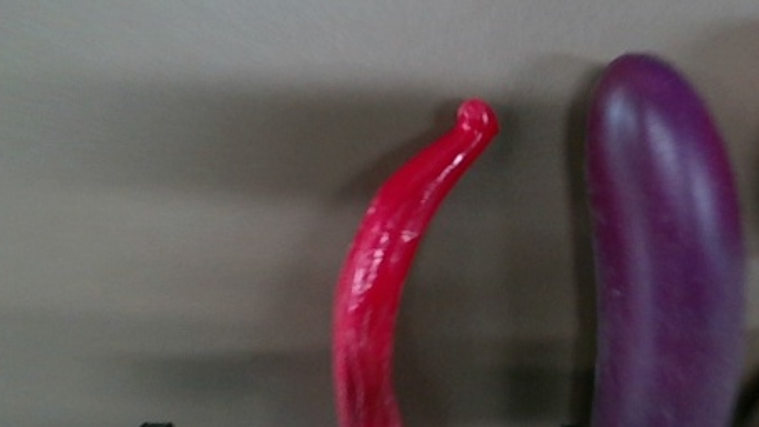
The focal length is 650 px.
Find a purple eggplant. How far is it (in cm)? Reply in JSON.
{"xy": [668, 242], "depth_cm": 16.3}
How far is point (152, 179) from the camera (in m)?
0.176
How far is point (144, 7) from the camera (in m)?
0.164
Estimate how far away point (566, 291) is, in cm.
20.0
